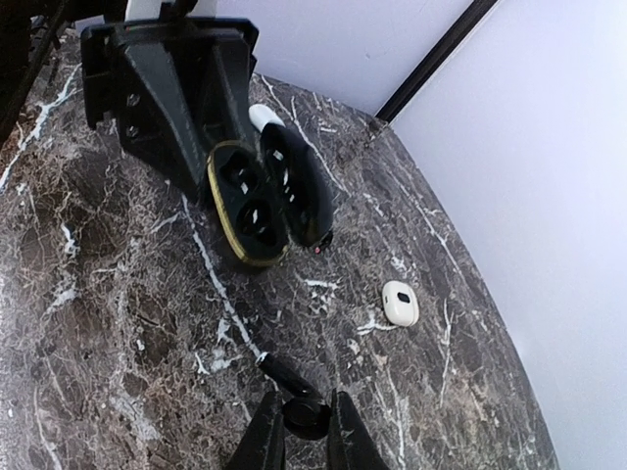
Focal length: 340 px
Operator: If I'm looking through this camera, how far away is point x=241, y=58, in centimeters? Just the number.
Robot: 15.3
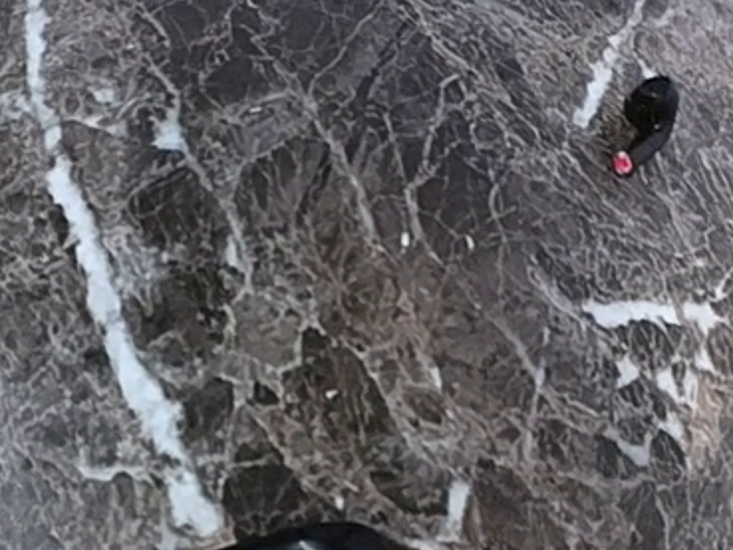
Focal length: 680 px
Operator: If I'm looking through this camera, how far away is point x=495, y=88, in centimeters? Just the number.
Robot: 16.8
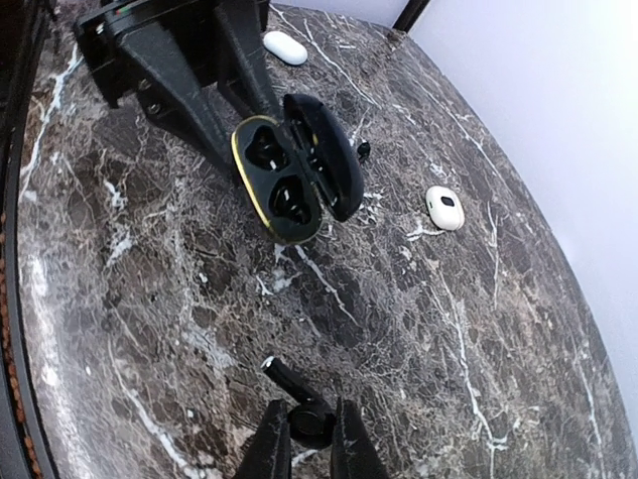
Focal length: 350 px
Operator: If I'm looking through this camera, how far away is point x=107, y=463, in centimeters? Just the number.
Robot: 15.1
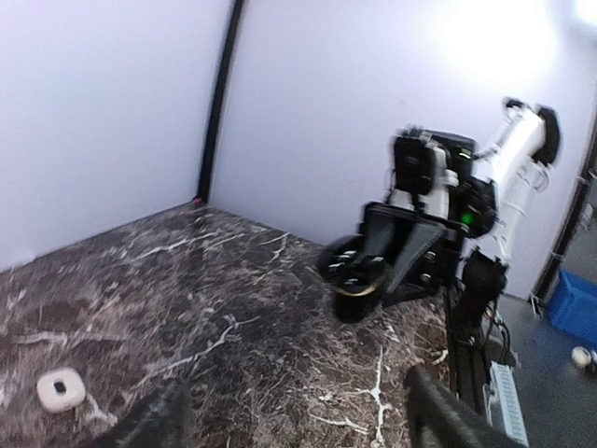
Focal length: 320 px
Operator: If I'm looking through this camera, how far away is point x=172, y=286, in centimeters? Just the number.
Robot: 46.3
